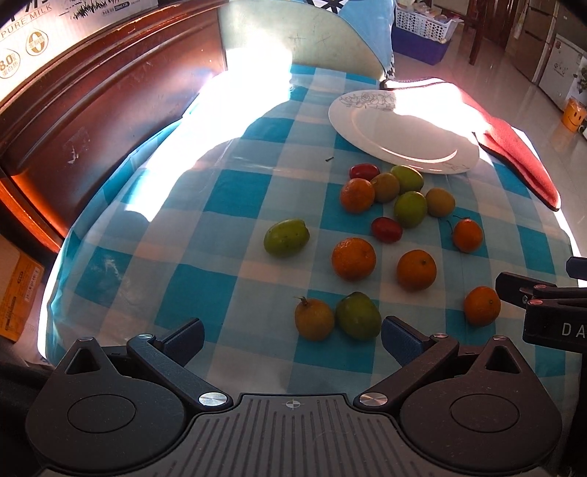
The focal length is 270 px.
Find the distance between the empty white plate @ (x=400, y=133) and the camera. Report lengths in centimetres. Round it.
31 centimetres.
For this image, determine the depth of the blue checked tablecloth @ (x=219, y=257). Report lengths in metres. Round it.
0.23 metres.
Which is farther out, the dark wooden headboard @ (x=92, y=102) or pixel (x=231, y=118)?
Pixel (x=231, y=118).
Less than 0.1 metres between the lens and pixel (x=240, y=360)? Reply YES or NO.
NO.
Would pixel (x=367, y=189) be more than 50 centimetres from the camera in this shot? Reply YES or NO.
NO.
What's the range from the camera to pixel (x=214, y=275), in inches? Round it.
9 inches.
